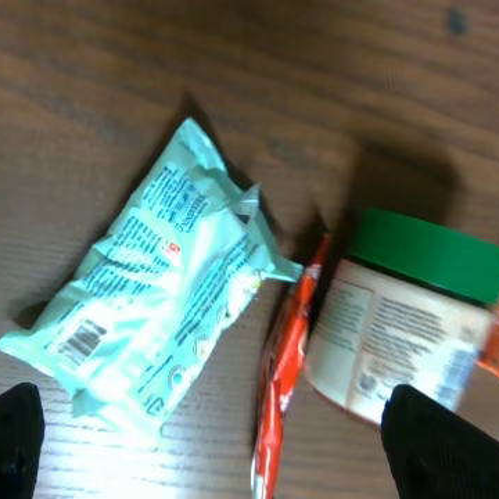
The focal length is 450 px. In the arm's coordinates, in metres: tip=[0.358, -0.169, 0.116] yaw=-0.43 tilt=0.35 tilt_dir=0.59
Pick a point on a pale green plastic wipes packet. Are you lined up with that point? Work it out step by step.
Pale green plastic wipes packet: pixel (133, 320)
Where the gripper would land: (163, 289)
Gap right in the image ≈ -0.013 m
Gap up in the image ≈ -0.013 m
Image right, in the arm's axes = (cos(yaw), sin(yaw)) = (cos(-0.43), sin(-0.43)) = (0.909, -0.417)
Image up, in the arm's axes = (-sin(yaw), cos(yaw)) = (0.417, 0.909)
Move = gap right × image right + gap up × image up = -0.013 × (0.909, -0.417) + (-0.013) × (0.417, 0.909) = (-0.017, -0.006) m
New position = tip + move = (0.358, -0.169) + (-0.017, -0.006) = (0.341, -0.175) m
Distance to move = √((-0.017)² + (-0.006)²) = 0.018 m
Lined up (within 0.02 m)? 0.018 < 0.02, so yes
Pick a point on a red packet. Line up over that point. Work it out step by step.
Red packet: pixel (284, 348)
Where the gripper would land: (163, 289)
Gap right in the image ≈ 0.056 m
Gap up in the image ≈ -0.029 m
Image right, in the arm's axes = (cos(yaw), sin(yaw)) = (cos(-0.43), sin(-0.43)) = (0.909, -0.417)
Image up, in the arm's axes = (-sin(yaw), cos(yaw)) = (0.417, 0.909)
Move = gap right × image right + gap up × image up = 0.056 × (0.909, -0.417) + (-0.029) × (0.417, 0.909) = (0.039, -0.050) m
New position = tip + move = (0.358, -0.169) + (0.039, -0.050) = (0.397, -0.219) m
Distance to move = √(0.039² + (-0.050)²) = 0.063 m
Already lined up (within 0.02 m)? 0.063 ≥ 0.02, so no
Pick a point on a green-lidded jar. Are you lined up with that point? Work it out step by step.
Green-lidded jar: pixel (420, 275)
Where the gripper would land: (163, 289)
Gap right in the image ≈ 0.093 m
Gap up in the image ≈ 0.013 m
Image right, in the arm's axes = (cos(yaw), sin(yaw)) = (cos(-0.43), sin(-0.43)) = (0.909, -0.417)
Image up, in the arm's axes = (-sin(yaw), cos(yaw)) = (0.417, 0.909)
Move = gap right × image right + gap up × image up = 0.093 × (0.909, -0.417) + 0.013 × (0.417, 0.909) = (0.090, -0.027) m
New position = tip + move = (0.358, -0.169) + (0.090, -0.027) = (0.448, -0.196) m
Distance to move = √(0.090² + (-0.027)²) = 0.094 m
Lined up (within 0.02 m)? 0.094 ≥ 0.02, so no
